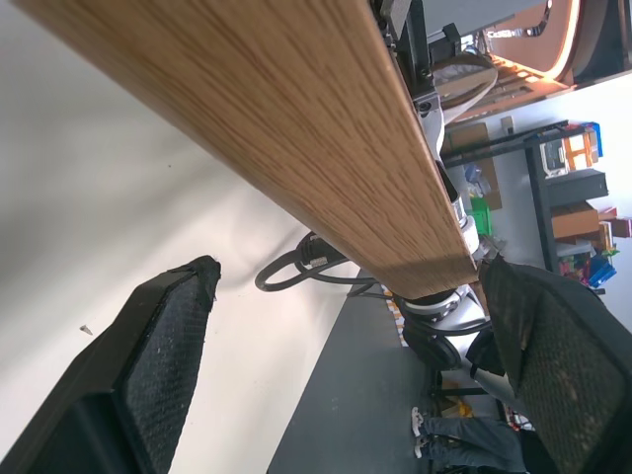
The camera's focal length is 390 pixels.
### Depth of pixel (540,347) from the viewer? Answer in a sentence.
The camera sees pixel (540,347) at a depth of 7.4 cm.

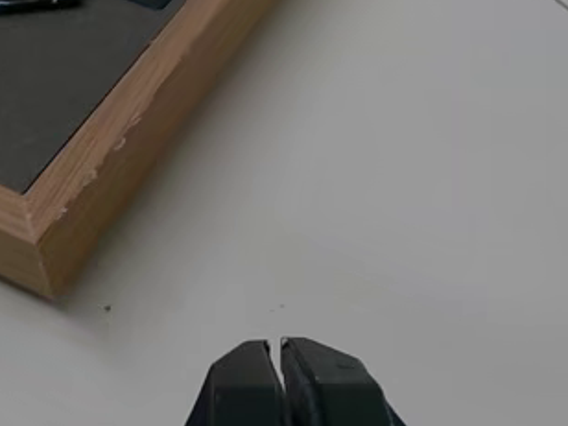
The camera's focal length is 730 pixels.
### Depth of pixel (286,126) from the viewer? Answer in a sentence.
The camera sees pixel (286,126) at a depth of 19.5 cm.

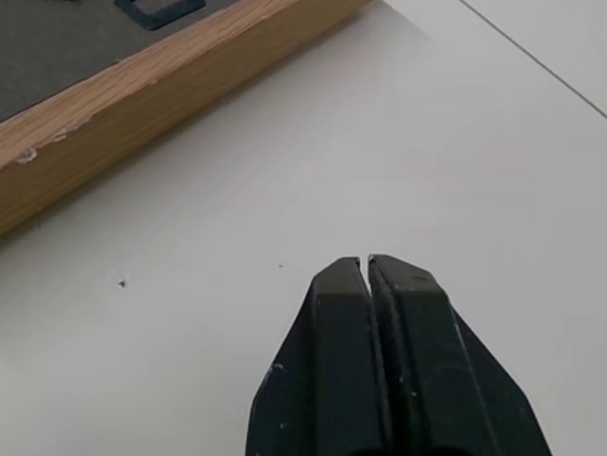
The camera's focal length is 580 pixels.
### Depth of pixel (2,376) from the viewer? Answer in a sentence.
The camera sees pixel (2,376) at a depth of 11.4 cm.

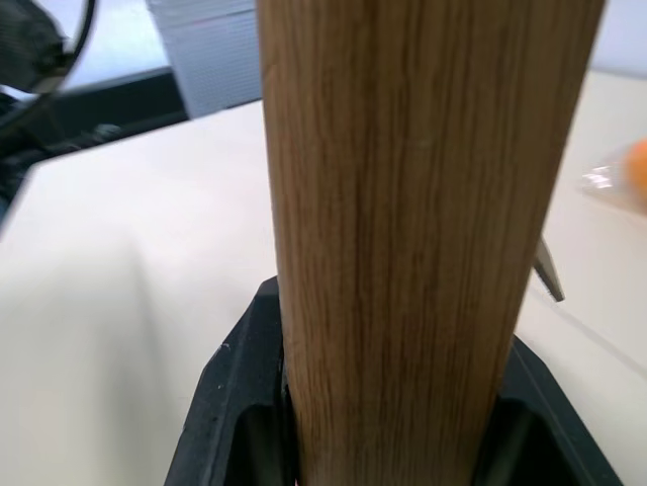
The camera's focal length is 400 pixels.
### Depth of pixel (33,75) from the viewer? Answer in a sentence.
The camera sees pixel (33,75) at a depth of 16.4 cm.

